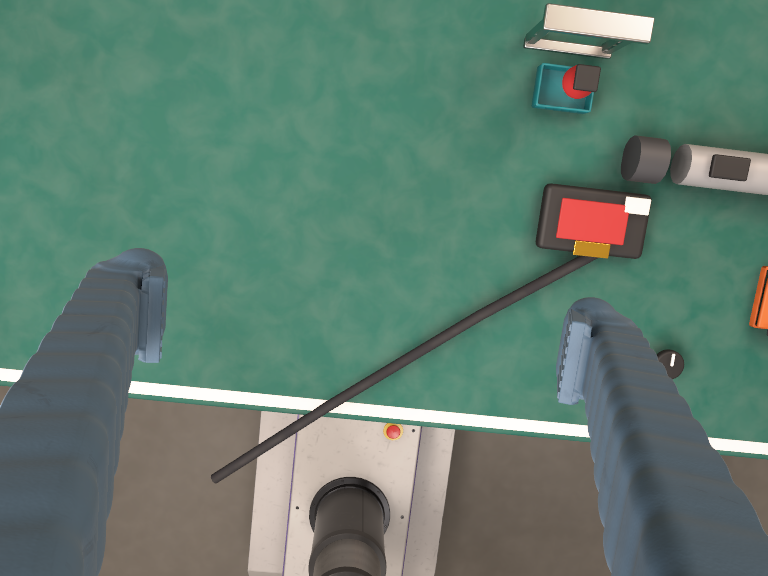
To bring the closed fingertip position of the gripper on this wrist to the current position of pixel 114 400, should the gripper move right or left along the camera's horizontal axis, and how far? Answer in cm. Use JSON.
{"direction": "left", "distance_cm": 5.4}

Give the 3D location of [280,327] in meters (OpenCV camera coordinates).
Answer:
(-0.148, 0.056, 0.870)

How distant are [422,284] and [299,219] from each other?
0.195 meters

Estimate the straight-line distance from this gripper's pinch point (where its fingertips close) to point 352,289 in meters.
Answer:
0.563

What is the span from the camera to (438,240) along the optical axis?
2.809ft

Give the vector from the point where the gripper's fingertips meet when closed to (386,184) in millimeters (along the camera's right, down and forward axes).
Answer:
(12, -159, 538)

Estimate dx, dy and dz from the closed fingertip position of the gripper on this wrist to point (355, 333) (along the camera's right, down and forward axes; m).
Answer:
(-0.032, 0.050, 0.572)

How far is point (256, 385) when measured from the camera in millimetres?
883

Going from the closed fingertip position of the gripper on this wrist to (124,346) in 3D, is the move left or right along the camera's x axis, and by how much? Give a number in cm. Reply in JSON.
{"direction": "left", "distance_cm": 6.7}

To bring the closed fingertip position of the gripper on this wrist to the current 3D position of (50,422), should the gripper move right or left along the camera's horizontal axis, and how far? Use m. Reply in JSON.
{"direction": "left", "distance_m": 0.056}

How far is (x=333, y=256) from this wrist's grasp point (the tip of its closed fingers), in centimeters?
55.9

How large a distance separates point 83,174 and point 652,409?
83.5 centimetres

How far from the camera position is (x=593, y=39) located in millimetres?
817

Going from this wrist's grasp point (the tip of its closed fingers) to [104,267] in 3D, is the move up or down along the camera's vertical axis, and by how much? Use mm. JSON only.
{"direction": "up", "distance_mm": 25}

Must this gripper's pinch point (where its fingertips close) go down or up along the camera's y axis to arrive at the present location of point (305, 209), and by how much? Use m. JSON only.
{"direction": "up", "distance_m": 0.124}

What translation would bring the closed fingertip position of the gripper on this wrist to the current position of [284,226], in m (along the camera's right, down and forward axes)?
(-0.130, -0.101, 0.543)

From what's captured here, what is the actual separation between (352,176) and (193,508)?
1281mm

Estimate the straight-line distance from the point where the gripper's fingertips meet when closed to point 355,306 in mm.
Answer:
567

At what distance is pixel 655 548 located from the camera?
0.103 m

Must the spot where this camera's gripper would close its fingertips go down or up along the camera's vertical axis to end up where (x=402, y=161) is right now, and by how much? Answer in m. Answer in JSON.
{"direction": "up", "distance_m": 0.190}
